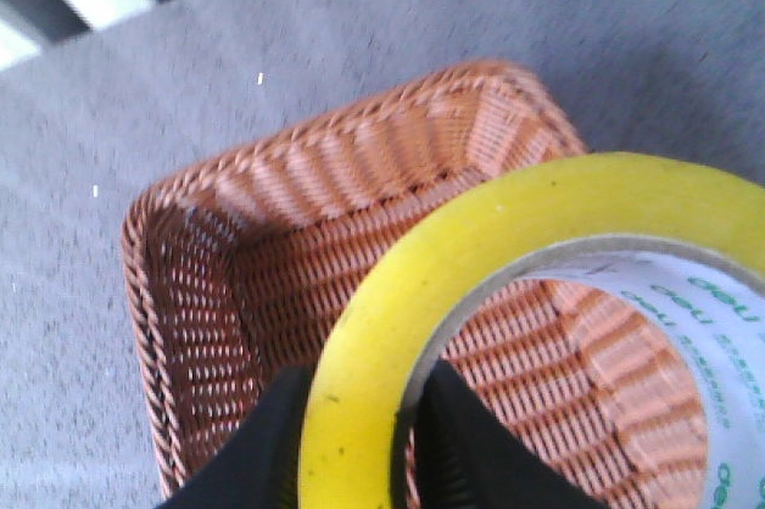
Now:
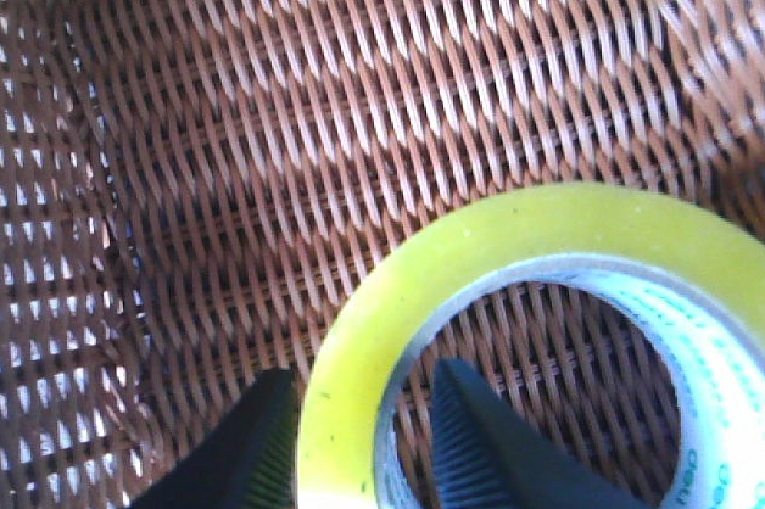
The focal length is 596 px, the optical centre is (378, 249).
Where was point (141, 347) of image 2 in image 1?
hidden
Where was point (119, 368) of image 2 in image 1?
hidden
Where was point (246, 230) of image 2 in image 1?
hidden
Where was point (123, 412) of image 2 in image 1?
hidden
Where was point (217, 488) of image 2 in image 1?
on the gripper
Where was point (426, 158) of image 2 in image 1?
hidden
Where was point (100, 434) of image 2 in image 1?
out of view
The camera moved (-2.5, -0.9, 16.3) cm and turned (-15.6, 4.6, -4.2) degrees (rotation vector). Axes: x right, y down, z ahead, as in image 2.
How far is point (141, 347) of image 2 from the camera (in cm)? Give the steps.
Same point in image 1: hidden, so can't triangulate
Estimated depth ≈ 19.0 cm
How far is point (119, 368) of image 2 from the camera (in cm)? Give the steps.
Same point in image 1: hidden, so can't triangulate
Estimated depth ≈ 18.4 cm
